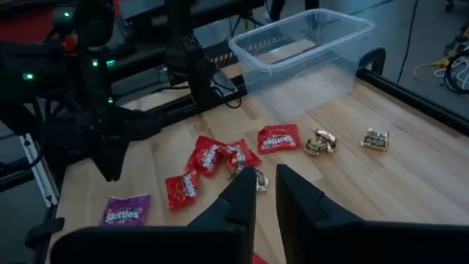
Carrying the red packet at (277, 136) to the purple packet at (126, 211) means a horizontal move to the left in the frame.
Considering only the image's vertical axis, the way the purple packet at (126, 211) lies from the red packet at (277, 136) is down.
